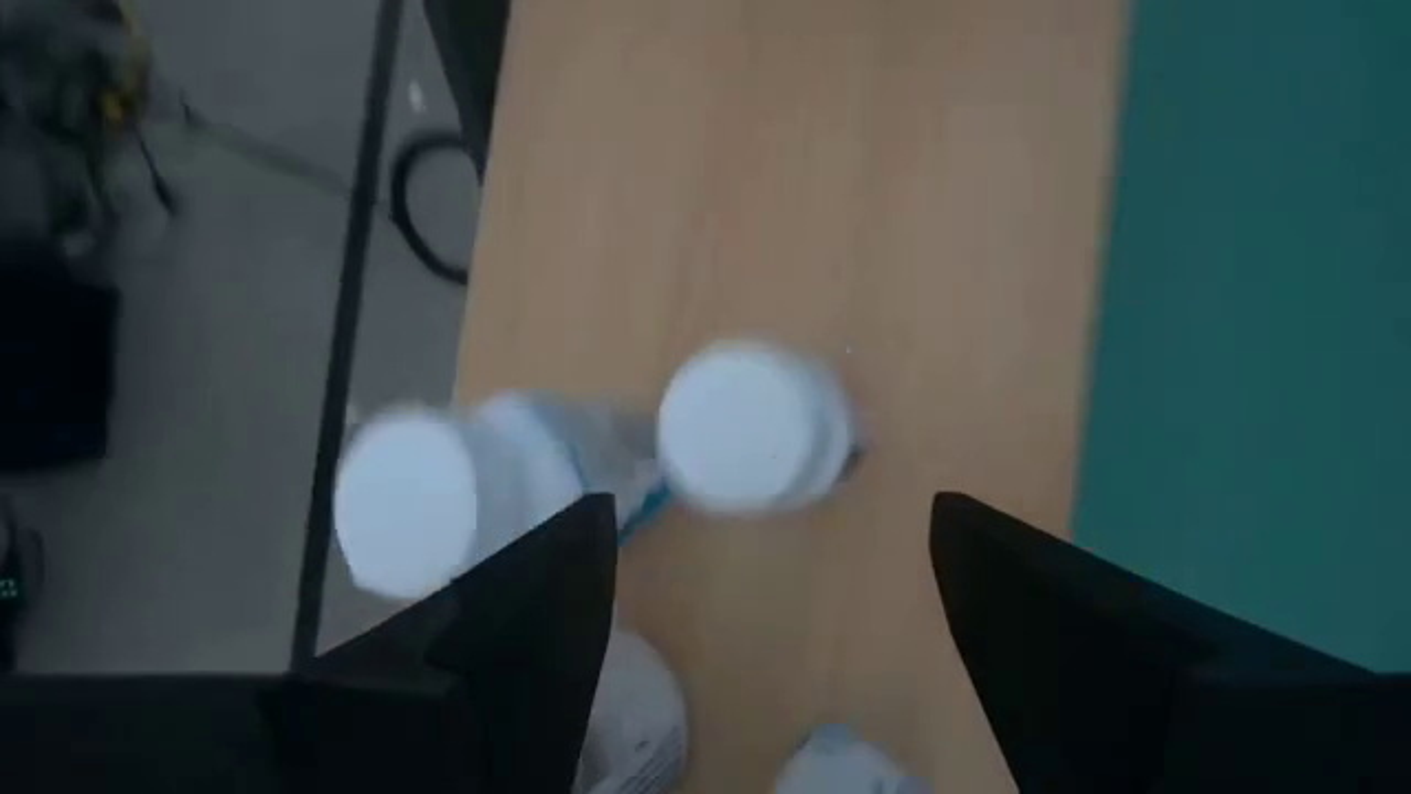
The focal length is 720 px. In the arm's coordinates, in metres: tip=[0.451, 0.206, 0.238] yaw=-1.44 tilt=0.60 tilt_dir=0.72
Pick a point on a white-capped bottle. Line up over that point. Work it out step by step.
White-capped bottle: at (750, 424)
Spot straight below the gripper: (871, 518)
Error right in the picture ≈ -0.015 m
Error up in the picture ≈ 0.020 m
Picture right, in the arm's axes = (cos(yaw), sin(yaw)) = (cos(-1.44), sin(-1.44)) = (0.130, -0.991)
Picture up, in the arm's axes = (-sin(yaw), cos(yaw)) = (0.991, 0.130)
Move = error right × picture right + error up × picture up = -0.015 × (0.130, -0.991) + 0.020 × (0.991, 0.130) = (0.018, 0.017) m
Goal = tip + move = (0.451, 0.206) + (0.018, 0.017) = (0.469, 0.223) m
Length of the move = √(0.018² + 0.017²) = 0.025 m
Lined up before moving (within 0.02 m)? 0.025 ≥ 0.02, so no
